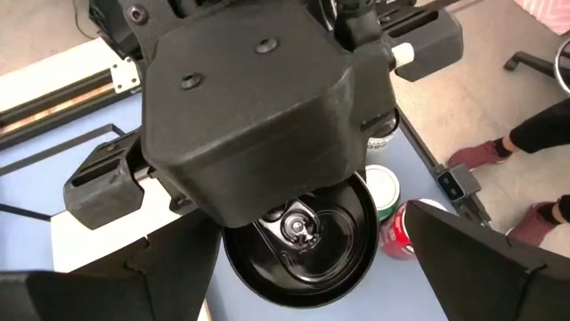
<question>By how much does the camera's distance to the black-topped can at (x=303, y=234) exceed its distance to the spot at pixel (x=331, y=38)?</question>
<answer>Measured from the camera, the black-topped can at (x=303, y=234) sits behind the spot at pixel (x=331, y=38) by 1.5 in.</answer>
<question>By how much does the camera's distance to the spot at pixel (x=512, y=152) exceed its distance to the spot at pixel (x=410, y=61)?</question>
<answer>Measured from the camera, the spot at pixel (x=512, y=152) sits behind the spot at pixel (x=410, y=61) by 39.1 in.</answer>
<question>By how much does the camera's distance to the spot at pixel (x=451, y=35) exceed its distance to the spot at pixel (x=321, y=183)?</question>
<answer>Measured from the camera, the spot at pixel (x=451, y=35) sits behind the spot at pixel (x=321, y=183) by 1.7 in.</answer>
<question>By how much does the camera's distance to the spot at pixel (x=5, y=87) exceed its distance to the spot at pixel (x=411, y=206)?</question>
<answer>Measured from the camera, the spot at pixel (x=5, y=87) sits behind the spot at pixel (x=411, y=206) by 19.4 in.</answer>
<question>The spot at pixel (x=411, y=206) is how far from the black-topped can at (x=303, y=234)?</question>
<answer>A straight line from the black-topped can at (x=303, y=234) to the spot at pixel (x=411, y=206) would be 1.6 in long.</answer>
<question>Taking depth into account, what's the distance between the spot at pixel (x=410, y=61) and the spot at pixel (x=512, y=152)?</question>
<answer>The estimated distance from the spot at pixel (x=512, y=152) to the spot at pixel (x=410, y=61) is 50.9 in.</answer>
